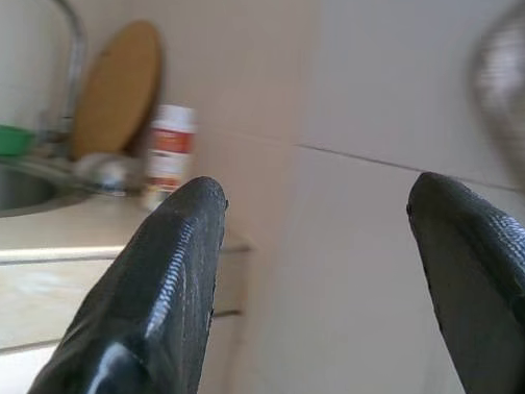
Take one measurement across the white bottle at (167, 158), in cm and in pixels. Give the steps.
Physical size ≈ 5.0 cm
Edges: (149, 156), (190, 161)
Apparent size = sqrt((190 - 149)^2 + (161 - 156)^2) = 41 px
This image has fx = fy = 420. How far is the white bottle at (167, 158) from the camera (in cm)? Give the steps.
Depth = focal length * physical size / apparent size = 420 * 5.0 / 41 = 51.2 cm
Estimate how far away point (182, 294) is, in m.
0.06
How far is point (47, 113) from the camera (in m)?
0.83
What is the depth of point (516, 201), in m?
0.29
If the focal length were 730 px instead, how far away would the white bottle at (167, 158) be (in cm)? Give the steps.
Depth = focal length * physical size / apparent size = 730 * 5.0 / 41 = 89.0 cm
